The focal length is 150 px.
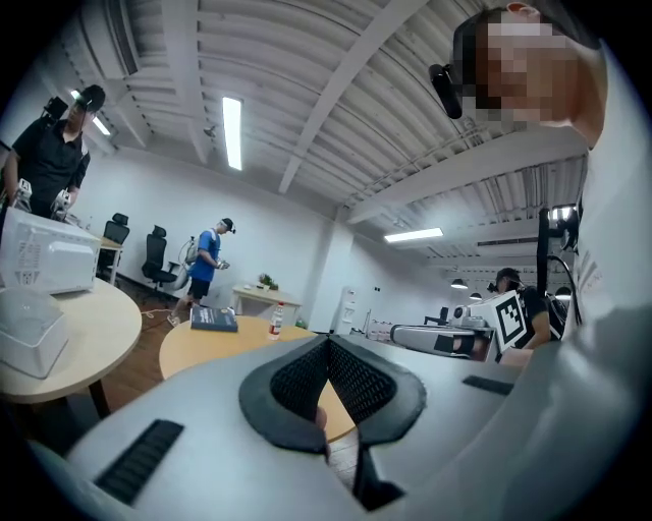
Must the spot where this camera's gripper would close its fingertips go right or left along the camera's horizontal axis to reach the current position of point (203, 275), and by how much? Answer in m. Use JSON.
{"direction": "left", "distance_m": 1.622}

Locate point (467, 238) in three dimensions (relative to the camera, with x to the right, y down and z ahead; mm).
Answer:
(3433, -516, 3000)

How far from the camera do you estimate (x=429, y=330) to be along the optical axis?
0.17 m

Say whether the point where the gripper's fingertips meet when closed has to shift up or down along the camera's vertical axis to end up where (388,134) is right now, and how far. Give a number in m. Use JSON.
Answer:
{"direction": "up", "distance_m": 1.556}

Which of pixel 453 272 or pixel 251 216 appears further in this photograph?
pixel 453 272

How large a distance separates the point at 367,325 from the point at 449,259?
3516 mm

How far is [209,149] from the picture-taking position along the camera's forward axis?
209.9 cm

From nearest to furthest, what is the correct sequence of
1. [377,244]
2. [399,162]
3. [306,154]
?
[399,162] < [306,154] < [377,244]

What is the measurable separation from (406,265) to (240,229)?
4.76m

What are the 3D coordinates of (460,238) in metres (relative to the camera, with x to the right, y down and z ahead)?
(3.335, -0.524, 3.117)

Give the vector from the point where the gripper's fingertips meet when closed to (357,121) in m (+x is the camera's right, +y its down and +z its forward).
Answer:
(0.341, -1.661, 1.309)

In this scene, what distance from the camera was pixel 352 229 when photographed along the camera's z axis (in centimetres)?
358.8

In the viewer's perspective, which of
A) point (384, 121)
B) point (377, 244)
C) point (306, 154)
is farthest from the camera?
point (377, 244)

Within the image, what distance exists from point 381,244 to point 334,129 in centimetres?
322.3

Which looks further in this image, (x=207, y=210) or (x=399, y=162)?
(x=207, y=210)

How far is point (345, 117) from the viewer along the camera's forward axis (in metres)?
1.40

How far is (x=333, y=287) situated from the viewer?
3.36 meters

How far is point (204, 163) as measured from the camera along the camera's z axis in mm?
2220

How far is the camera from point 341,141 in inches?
70.03

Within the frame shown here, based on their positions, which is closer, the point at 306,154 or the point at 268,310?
the point at 306,154

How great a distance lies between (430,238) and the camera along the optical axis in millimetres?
3707

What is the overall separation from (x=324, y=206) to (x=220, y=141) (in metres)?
2.48

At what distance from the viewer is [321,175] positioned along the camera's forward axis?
263.1cm

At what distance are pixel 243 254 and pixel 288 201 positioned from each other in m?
1.41

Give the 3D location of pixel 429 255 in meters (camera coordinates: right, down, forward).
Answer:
(3.643, -0.131, 4.908)

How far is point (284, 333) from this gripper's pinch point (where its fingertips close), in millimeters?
1028

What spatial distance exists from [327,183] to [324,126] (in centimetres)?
125.9
